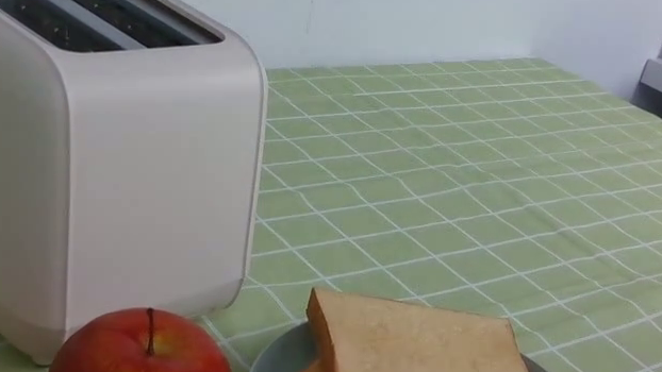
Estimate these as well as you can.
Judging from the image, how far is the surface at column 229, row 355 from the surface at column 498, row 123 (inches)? 21.3
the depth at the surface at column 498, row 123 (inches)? 38.7
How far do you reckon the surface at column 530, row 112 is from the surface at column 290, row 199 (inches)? 16.0
